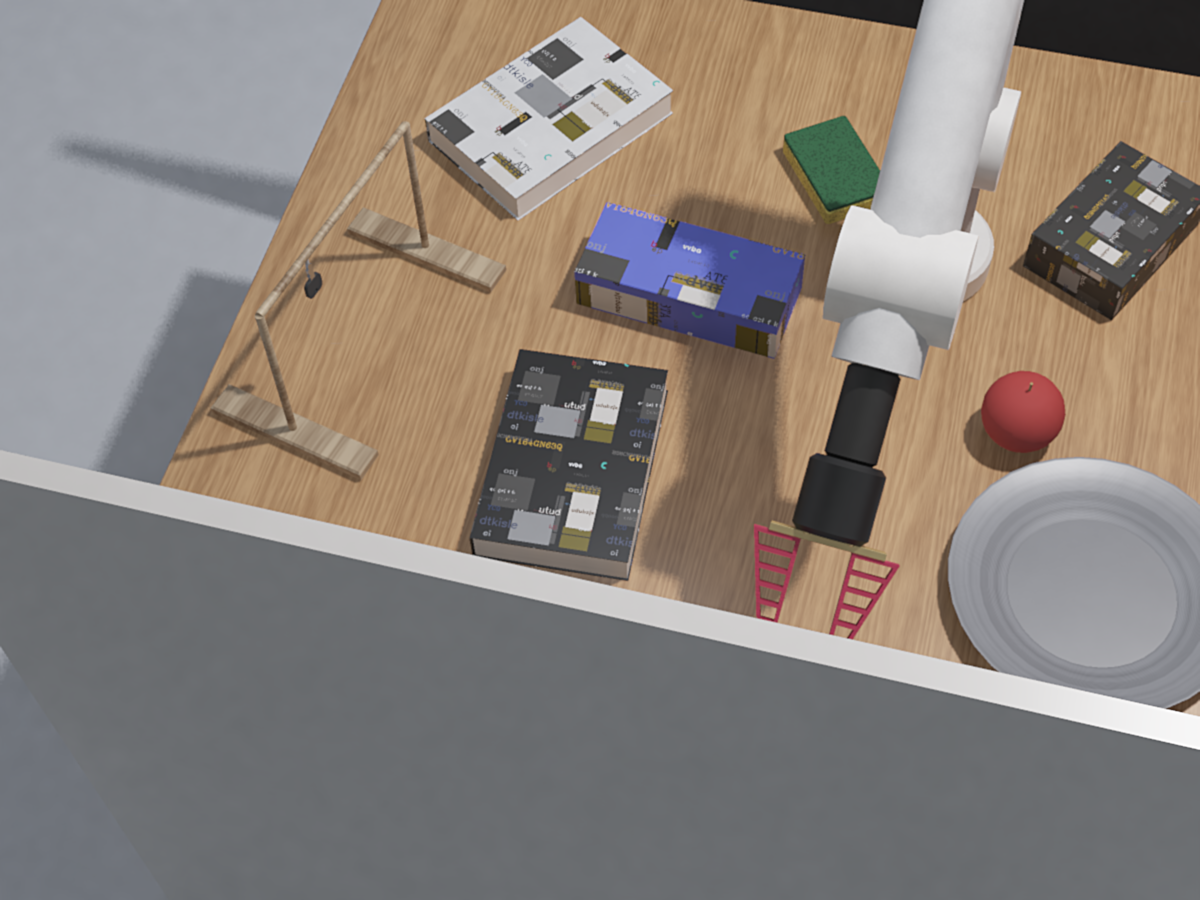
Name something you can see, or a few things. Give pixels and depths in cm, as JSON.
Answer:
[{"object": "book", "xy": [571, 465], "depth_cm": 161.9}, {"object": "box", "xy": [1114, 230], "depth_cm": 172.2}]

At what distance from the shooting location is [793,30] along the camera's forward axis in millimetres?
1939

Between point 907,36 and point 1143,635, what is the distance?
71.0 centimetres

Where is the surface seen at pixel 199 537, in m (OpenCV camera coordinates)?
(-0.255, 0.056, 1.183)

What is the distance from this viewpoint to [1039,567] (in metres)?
1.587

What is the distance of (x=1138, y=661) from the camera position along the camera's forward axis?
153.6 cm

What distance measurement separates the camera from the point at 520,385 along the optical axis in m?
1.666

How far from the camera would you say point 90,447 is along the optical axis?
8.387 ft

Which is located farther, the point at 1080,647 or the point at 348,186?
the point at 348,186

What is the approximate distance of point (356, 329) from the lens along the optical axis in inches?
68.73

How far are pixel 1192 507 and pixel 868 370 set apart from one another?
0.394 m

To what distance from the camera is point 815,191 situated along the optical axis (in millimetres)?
1794

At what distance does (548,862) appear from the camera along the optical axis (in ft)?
5.016

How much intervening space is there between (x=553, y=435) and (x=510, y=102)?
398mm

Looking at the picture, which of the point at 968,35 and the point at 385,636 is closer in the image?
the point at 385,636

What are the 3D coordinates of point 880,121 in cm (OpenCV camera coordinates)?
(28.2, -33.0, 186.8)

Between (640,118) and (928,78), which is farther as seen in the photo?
(640,118)

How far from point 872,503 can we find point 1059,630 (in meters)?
0.275
